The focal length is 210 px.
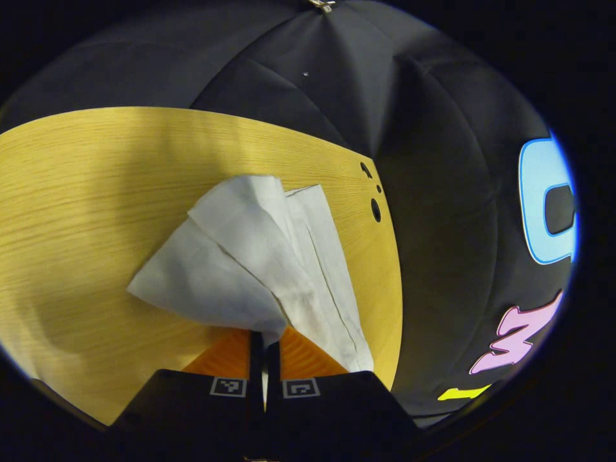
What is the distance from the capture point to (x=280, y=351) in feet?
0.292

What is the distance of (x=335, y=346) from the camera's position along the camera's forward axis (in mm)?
206

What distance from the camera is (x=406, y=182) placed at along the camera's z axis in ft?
1.619

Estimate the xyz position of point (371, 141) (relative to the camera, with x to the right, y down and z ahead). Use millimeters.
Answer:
(195, -290, 527)

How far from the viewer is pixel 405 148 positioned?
0.454m

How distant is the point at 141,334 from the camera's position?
2.56 inches

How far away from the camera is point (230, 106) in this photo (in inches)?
14.02

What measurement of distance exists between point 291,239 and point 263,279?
49 mm

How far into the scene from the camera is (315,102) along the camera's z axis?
0.455 metres

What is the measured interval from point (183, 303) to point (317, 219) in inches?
6.29

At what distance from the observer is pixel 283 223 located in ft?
0.522

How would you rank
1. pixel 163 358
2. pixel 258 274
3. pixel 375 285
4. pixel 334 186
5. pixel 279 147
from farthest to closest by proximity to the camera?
1. pixel 375 285
2. pixel 334 186
3. pixel 279 147
4. pixel 258 274
5. pixel 163 358

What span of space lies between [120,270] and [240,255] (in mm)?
71

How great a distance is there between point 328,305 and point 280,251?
4.15 inches

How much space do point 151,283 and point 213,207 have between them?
62 millimetres

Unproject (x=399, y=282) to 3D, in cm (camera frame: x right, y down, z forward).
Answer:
(28.3, 16.9, 56.4)

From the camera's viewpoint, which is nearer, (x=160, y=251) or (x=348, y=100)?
(x=160, y=251)

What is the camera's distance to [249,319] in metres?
0.106

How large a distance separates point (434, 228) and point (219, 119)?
50.8cm

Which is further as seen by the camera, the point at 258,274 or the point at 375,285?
the point at 375,285

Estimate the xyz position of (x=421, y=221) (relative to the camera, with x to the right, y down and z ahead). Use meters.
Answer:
(0.297, -0.030, 0.477)

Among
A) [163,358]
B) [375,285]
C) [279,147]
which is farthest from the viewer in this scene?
[375,285]
